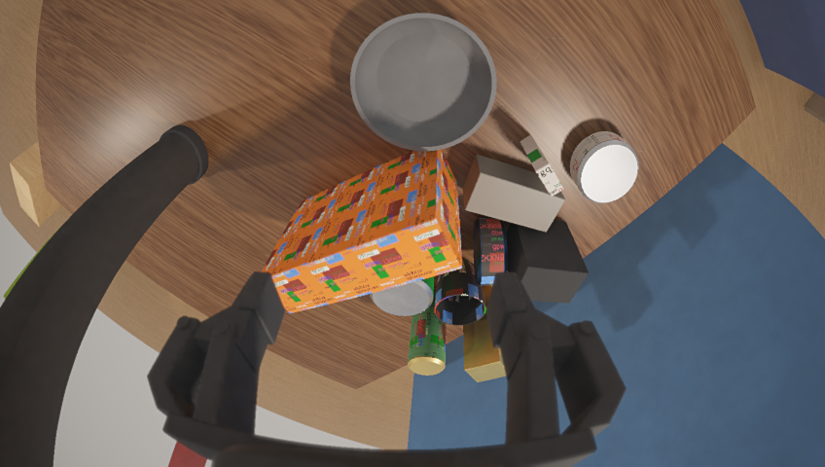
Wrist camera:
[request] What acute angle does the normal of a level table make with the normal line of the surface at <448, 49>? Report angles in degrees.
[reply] 0 degrees
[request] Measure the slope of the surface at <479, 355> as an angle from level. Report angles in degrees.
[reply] 90 degrees
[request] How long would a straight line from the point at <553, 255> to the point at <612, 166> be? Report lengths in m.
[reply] 0.126 meters
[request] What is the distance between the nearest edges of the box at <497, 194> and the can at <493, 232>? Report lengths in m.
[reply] 0.009 meters
